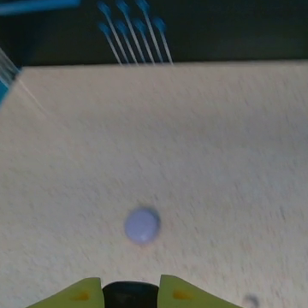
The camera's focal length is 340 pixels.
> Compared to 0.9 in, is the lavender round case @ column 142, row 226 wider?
Yes.
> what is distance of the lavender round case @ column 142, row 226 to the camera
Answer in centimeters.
45.9 cm.
